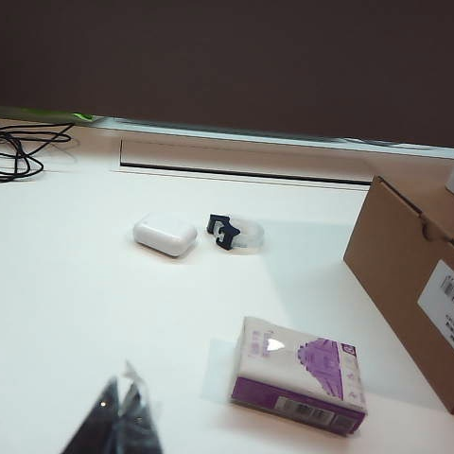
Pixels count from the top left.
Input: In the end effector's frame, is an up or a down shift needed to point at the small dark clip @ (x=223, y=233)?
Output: It's down in the gripper's frame.
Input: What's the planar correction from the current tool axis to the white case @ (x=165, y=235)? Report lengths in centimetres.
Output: Shift 0.7 cm to the right and 11.6 cm down.
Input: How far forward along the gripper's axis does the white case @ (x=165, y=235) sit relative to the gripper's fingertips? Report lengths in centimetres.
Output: About 27.6 cm, forward only.
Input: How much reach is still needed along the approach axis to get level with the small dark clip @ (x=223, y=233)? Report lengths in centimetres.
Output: About 29.3 cm along the axis.
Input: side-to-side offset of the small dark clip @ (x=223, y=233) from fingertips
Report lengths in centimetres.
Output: Looks like 6.3 cm to the right.
